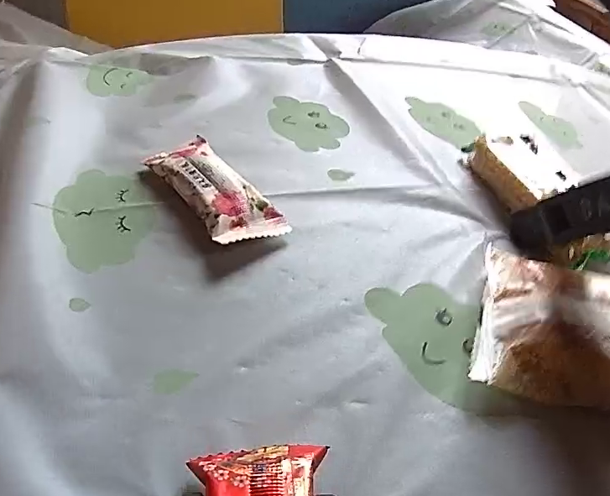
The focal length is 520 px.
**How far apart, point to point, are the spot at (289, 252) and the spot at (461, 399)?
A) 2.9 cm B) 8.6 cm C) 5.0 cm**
B

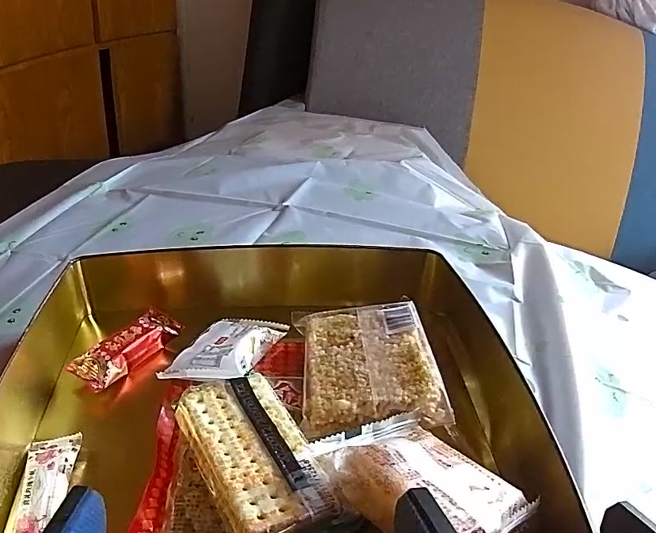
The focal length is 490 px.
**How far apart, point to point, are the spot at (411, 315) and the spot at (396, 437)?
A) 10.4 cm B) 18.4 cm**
A

